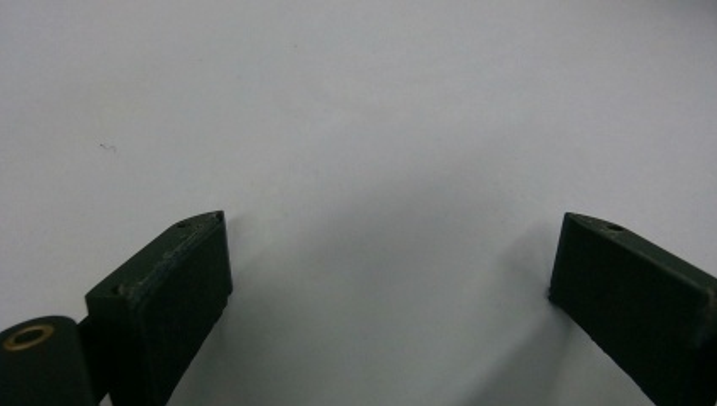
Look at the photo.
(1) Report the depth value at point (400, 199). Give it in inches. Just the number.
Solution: 4.4
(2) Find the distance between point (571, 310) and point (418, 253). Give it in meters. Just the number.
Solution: 0.039
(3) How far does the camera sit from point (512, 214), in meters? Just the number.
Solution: 0.108
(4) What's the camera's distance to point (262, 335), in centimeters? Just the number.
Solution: 9.3
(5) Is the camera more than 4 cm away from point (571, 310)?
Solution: yes
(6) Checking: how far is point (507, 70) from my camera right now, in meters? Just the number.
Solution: 0.135
